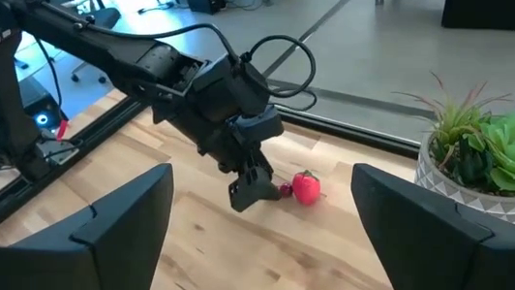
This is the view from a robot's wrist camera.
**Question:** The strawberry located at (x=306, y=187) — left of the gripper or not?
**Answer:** No.

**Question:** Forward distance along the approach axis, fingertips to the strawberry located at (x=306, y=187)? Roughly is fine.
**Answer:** Something like 32 cm.

